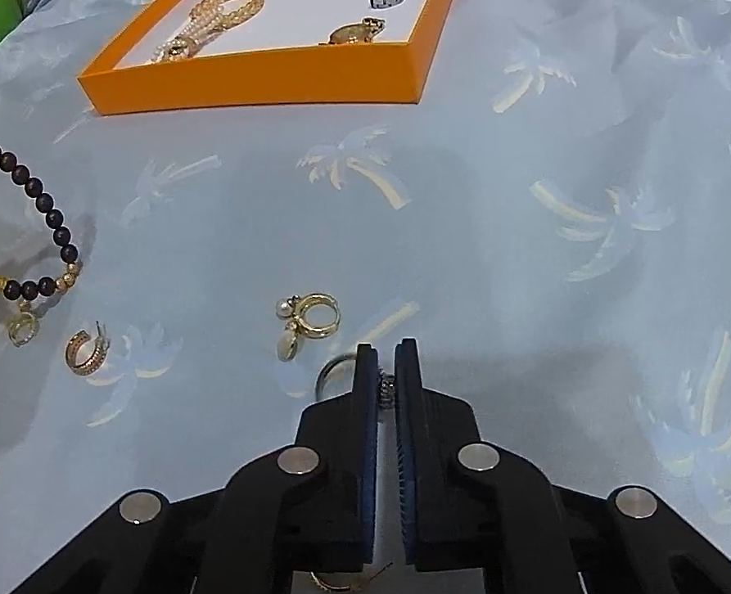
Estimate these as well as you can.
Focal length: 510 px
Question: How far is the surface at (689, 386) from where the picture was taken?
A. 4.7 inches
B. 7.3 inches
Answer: A.

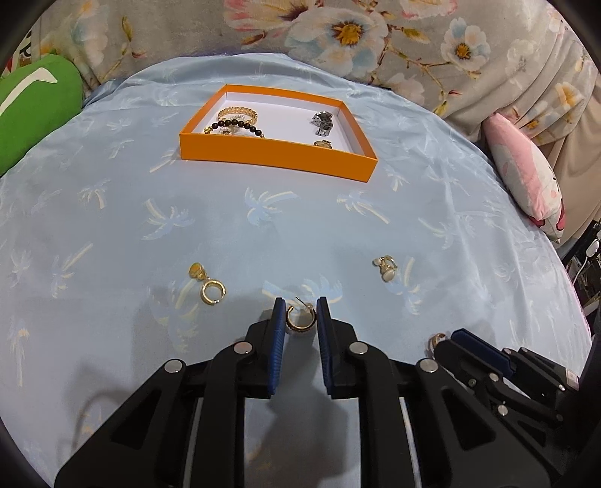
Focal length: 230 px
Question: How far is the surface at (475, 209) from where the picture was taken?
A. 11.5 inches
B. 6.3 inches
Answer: A.

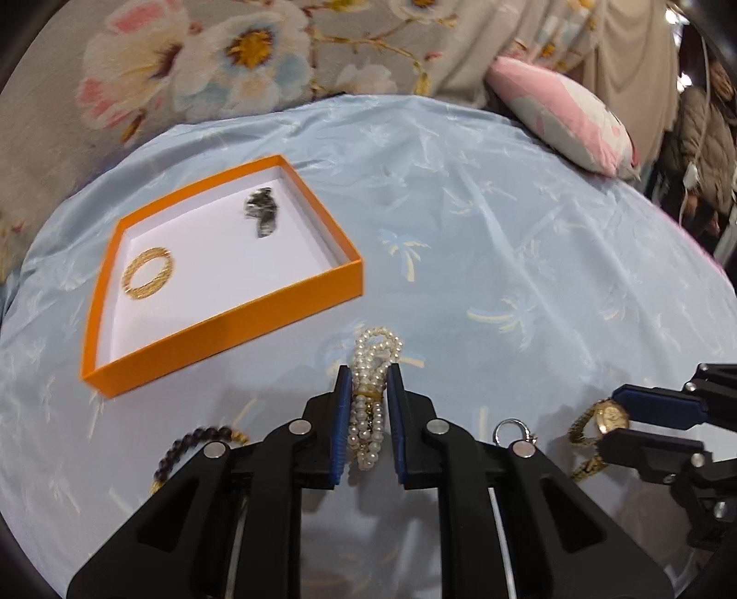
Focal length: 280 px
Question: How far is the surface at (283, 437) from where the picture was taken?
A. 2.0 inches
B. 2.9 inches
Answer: B.

